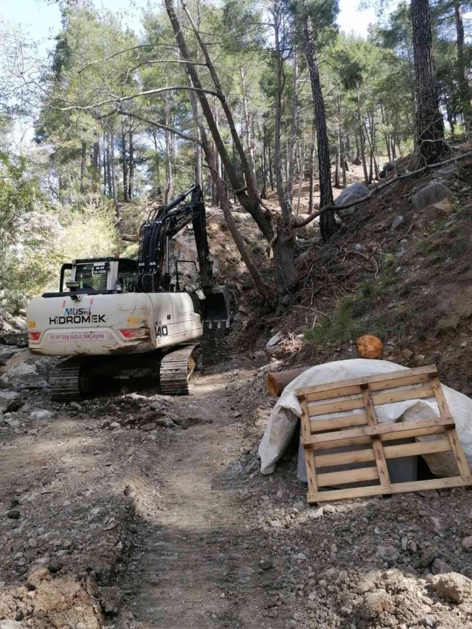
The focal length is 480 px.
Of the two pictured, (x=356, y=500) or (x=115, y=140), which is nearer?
(x=356, y=500)

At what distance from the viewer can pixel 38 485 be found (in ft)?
14.1

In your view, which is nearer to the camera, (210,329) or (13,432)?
(13,432)

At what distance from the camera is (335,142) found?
3850 centimetres

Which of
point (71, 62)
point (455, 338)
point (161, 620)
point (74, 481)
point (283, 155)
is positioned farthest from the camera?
point (283, 155)

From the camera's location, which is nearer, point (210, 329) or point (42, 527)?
point (42, 527)

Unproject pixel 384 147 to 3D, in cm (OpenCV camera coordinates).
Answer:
(1496, -1686, 4822)

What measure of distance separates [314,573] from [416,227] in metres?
8.12

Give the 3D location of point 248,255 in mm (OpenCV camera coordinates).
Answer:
(283, -1384, 11266)

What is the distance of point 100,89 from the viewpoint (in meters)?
9.07

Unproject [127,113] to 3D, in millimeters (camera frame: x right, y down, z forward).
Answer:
(-2068, -3822, 9094)

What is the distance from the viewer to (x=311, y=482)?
372 cm

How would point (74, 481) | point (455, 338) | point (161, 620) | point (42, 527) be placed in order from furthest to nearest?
1. point (455, 338)
2. point (74, 481)
3. point (42, 527)
4. point (161, 620)

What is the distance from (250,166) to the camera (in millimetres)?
27188

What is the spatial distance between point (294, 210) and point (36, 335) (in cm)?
2293

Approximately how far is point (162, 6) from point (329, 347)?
8.41 m

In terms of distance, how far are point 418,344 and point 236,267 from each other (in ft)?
39.1

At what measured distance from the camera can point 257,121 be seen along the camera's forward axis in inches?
1194

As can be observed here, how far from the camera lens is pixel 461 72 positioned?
1148 cm

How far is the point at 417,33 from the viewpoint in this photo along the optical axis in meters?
11.3

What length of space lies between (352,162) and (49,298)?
4504cm

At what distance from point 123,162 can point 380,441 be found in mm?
40108

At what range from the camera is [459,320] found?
558 cm
